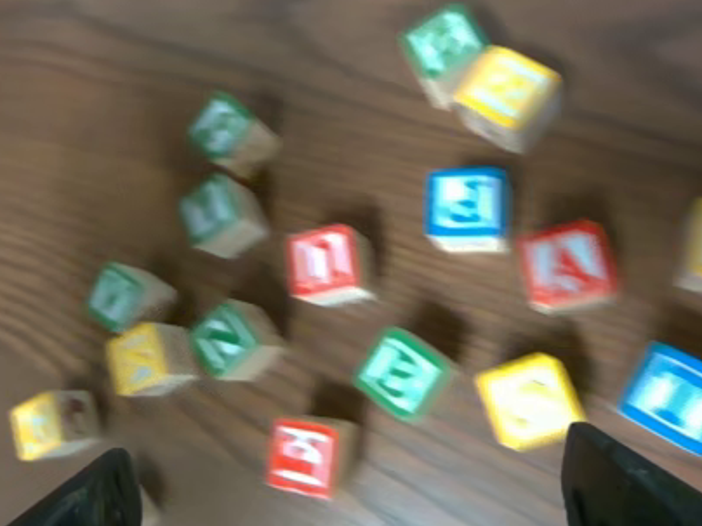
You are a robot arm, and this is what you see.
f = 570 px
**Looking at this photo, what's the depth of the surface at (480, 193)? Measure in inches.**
Approximately 9.5 in.

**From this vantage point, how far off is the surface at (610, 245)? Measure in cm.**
Approximately 24.8 cm.

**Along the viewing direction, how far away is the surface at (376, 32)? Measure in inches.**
Approximately 12.2 in.

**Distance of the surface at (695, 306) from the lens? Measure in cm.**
Approximately 23.2 cm.

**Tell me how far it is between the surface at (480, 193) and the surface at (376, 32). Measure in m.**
Approximately 0.125 m.

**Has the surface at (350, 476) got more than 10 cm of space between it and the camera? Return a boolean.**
True

